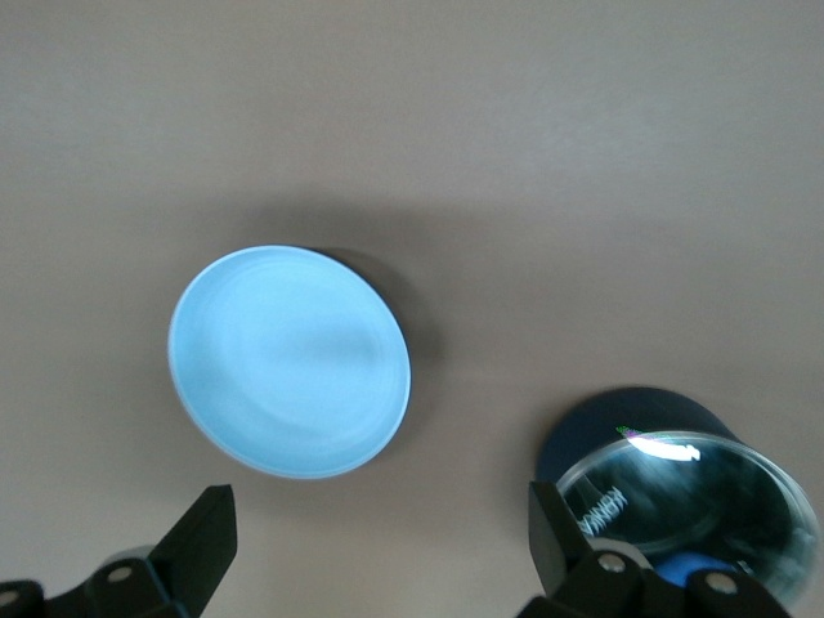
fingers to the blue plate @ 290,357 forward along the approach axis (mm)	260
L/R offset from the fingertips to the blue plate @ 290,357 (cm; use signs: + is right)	-9.3
